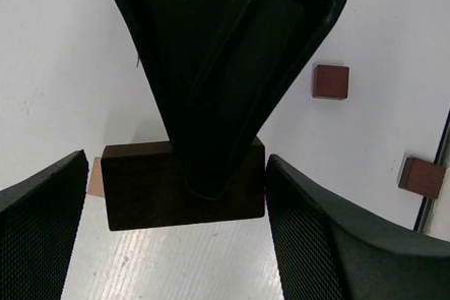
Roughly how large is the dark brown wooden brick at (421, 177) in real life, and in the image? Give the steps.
Real size ≈ 3.0 cm
Edges: (416, 194), (427, 162)
Size in pixels = √((427 − 416)² + (194 − 162)²) = 34 px
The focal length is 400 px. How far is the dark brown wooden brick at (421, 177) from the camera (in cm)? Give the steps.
Depth = focal length × real size ÷ size in pixels = 400 × 3.0 ÷ 34 = 35.3 cm
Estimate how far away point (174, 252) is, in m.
0.374
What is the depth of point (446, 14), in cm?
37.8
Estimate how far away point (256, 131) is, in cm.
13.5
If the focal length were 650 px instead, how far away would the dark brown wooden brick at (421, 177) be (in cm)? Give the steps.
Depth = focal length × real size ÷ size in pixels = 650 × 3.0 ÷ 34 = 57.4 cm
